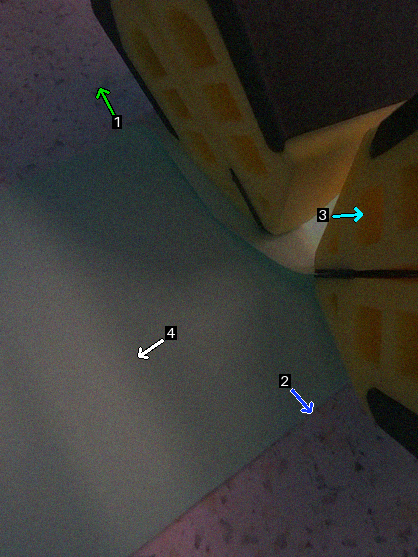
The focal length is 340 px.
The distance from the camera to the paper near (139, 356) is 85 mm.
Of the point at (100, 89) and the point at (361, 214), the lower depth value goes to the point at (361, 214).
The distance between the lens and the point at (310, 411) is 83 mm.
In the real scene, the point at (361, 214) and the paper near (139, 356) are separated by 61 mm, point to point.
